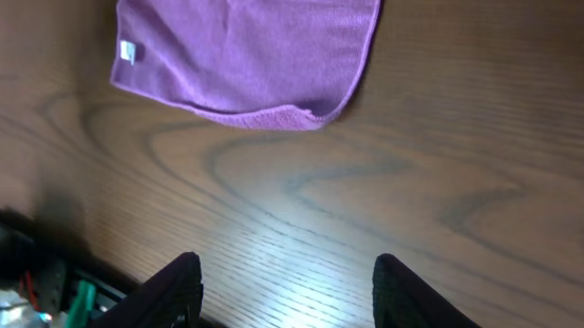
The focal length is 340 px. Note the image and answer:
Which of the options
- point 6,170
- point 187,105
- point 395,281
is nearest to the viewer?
point 395,281

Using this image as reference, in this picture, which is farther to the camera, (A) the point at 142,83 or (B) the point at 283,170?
(A) the point at 142,83

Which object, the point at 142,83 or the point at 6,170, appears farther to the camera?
the point at 6,170

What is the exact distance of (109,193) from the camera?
0.417 meters

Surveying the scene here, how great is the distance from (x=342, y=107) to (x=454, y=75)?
9.2 centimetres

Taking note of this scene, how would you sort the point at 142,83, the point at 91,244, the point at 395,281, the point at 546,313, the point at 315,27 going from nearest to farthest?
the point at 395,281 → the point at 546,313 → the point at 315,27 → the point at 142,83 → the point at 91,244

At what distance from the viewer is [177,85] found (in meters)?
0.375

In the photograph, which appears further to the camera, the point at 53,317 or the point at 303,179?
the point at 53,317

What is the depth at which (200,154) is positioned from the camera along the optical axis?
366 mm

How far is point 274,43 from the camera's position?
33.4 cm

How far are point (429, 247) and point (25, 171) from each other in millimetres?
536

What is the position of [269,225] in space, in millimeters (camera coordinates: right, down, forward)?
(-21, 59, 333)

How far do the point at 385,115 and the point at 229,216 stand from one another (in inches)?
7.15

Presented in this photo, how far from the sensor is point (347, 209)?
30.4cm

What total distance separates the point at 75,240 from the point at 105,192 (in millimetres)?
82

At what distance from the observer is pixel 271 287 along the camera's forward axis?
12.98 inches

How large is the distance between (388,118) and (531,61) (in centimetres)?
11.1

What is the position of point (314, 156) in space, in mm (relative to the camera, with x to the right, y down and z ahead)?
(20, -7, 318)

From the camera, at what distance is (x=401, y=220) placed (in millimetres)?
287

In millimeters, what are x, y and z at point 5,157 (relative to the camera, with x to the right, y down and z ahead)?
(-430, -9, 501)

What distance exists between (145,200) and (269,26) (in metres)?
0.239

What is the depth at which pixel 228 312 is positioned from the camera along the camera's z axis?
1.139 ft

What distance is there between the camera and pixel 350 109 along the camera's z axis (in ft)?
1.004
